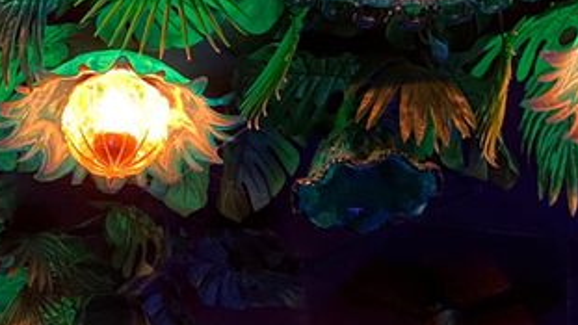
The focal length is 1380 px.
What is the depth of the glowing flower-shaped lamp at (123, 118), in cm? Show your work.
Endpoints: (116, 66), (116, 183)
Physical size ~ 22.3 cm
Size in pixels = 183 - 66 = 117 px
Depth = focal length * physical size / size in pixels = 1380 * 22.3 / 117 = 263.0 cm
